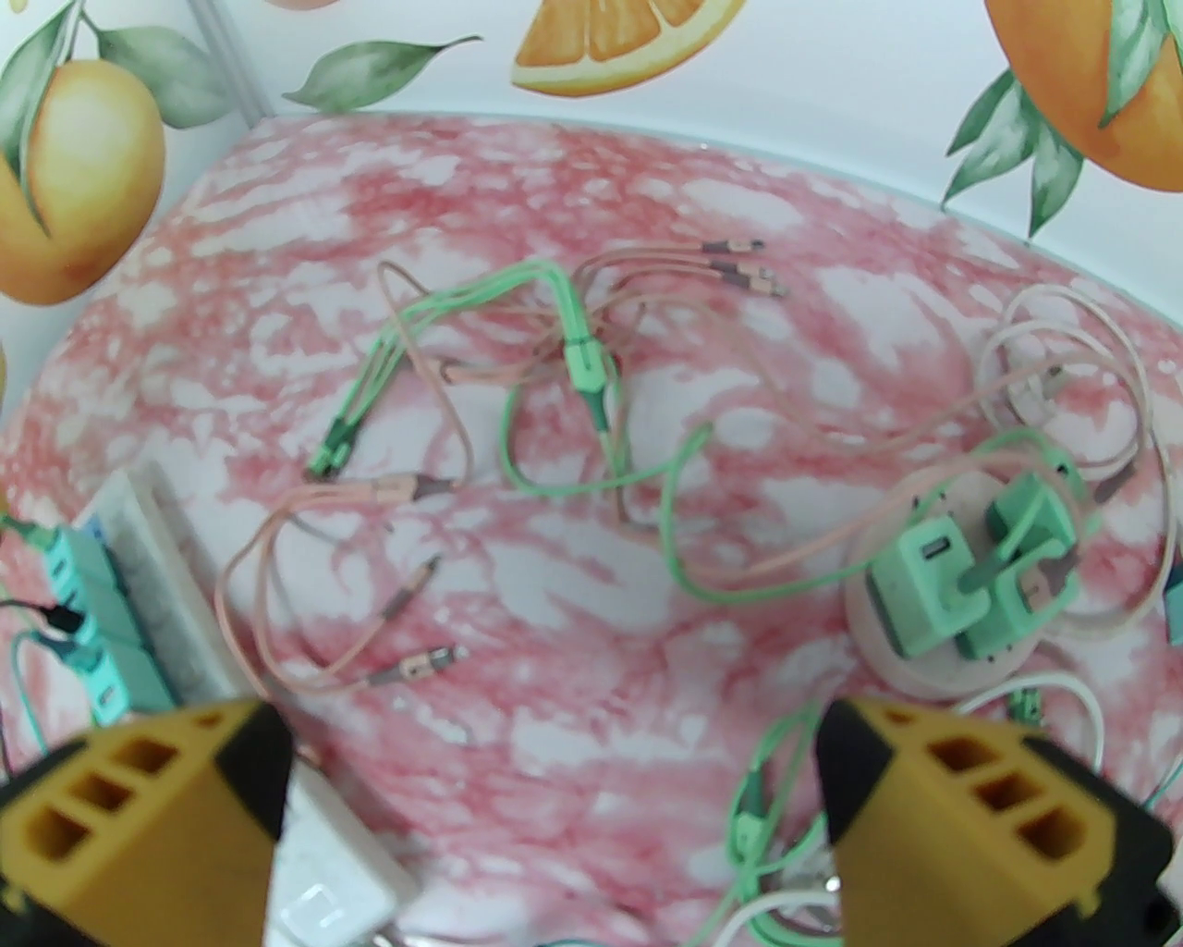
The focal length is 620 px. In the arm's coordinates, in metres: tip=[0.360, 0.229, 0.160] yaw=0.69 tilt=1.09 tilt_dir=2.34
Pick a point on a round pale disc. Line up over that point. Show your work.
Round pale disc: at (889, 664)
Spot straight below the gripper: (622, 790)
Gap right in the image ~ 0.110 m
Gap up in the image ~ 0.035 m
Image right, in the arm's axes = (cos(yaw), sin(yaw)) = (cos(0.69), sin(0.69)) = (0.771, 0.637)
Image up, in the arm's axes = (-sin(yaw), cos(yaw)) = (-0.637, 0.771)
Move = gap right * image right + gap up * image up = 0.110 * (0.771, 0.637) + 0.035 * (-0.637, 0.771) = (0.063, 0.097) m
New position = tip + move = (0.360, 0.229) + (0.063, 0.097) = (0.423, 0.326) m
Distance to move = sqrt(0.063**2 + 0.097**2) = 0.116 m
Lined up before the move (within 0.02 m)? 0.116 >= 0.02, so no
